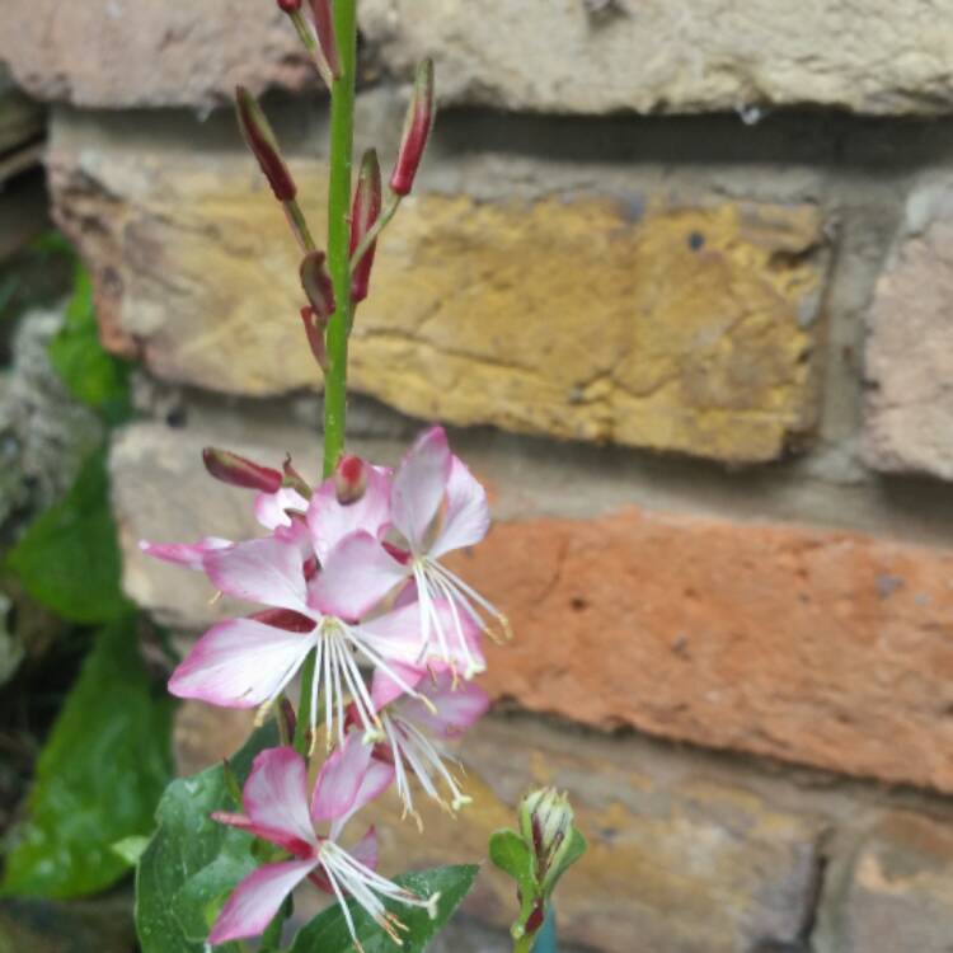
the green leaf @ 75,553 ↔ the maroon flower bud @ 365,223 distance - 29.0 cm
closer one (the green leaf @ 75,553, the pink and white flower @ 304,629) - The pink and white flower
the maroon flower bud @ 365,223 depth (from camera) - 24.7 cm
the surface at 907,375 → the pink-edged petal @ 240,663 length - 14.5 cm
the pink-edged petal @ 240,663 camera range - 24.3 cm
